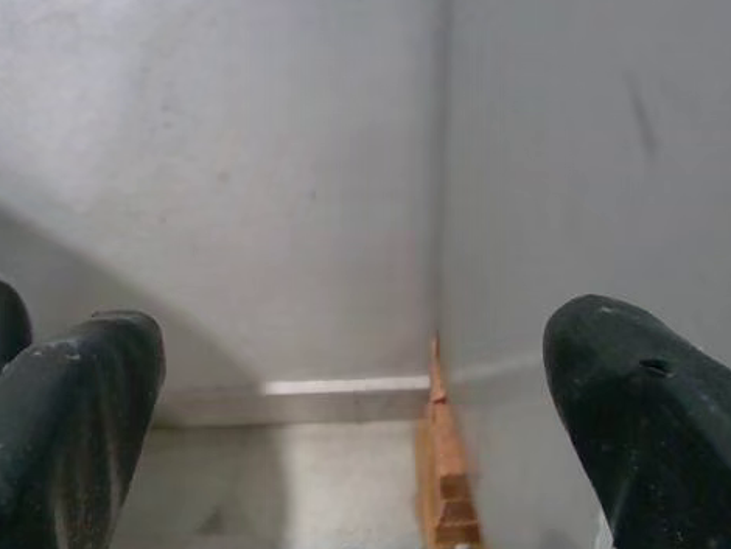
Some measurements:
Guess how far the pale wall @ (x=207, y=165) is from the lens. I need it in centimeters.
65.7 cm.
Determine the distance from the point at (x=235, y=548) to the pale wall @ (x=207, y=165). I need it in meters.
0.513 m.
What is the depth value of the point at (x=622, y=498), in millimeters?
82 mm.
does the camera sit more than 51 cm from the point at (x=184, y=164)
Yes.
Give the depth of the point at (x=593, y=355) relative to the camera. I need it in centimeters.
8.8 cm.
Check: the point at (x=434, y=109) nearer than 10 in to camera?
No.
